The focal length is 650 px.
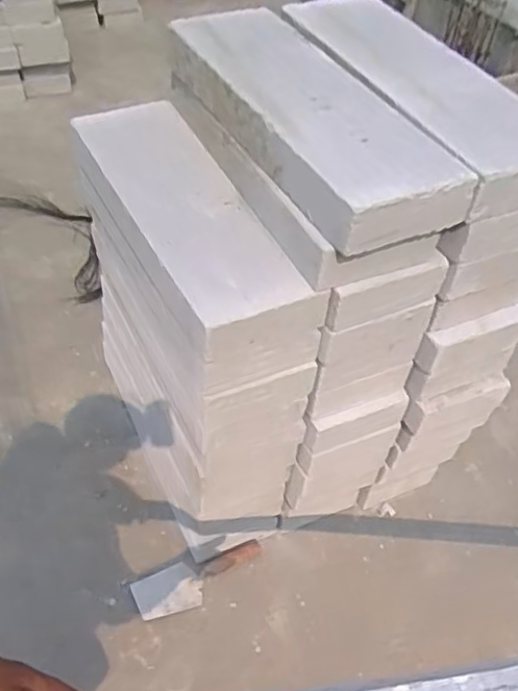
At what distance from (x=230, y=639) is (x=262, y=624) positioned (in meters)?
0.08

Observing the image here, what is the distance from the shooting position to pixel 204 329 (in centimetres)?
89.2

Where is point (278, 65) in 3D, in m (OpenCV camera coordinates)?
(0.030, -0.450, 1.112)

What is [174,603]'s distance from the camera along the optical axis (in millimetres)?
1369

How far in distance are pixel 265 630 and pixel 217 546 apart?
0.21 metres

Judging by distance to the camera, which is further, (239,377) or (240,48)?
(240,48)

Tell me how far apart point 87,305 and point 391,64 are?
4.014 ft

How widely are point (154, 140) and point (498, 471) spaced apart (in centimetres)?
116.6

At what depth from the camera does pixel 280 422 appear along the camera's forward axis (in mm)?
1132

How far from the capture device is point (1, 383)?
1813 millimetres

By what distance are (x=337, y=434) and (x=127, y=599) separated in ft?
2.01

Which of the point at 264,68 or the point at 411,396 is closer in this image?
the point at 264,68

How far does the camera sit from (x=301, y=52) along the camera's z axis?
113.8cm

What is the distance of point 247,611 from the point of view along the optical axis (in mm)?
1380

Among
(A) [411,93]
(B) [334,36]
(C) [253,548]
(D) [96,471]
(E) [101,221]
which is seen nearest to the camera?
(A) [411,93]

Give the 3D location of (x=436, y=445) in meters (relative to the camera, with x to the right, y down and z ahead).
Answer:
(0.372, 0.214, 1.375)

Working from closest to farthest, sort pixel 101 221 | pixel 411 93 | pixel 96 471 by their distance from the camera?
pixel 411 93 < pixel 101 221 < pixel 96 471

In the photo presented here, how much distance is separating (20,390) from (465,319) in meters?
1.22

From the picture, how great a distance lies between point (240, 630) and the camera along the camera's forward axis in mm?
1357

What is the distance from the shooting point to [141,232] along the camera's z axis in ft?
3.83

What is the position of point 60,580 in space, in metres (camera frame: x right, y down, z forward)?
(-0.460, 0.544, 1.433)

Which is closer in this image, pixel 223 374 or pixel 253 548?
pixel 223 374

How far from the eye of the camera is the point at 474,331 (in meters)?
1.16
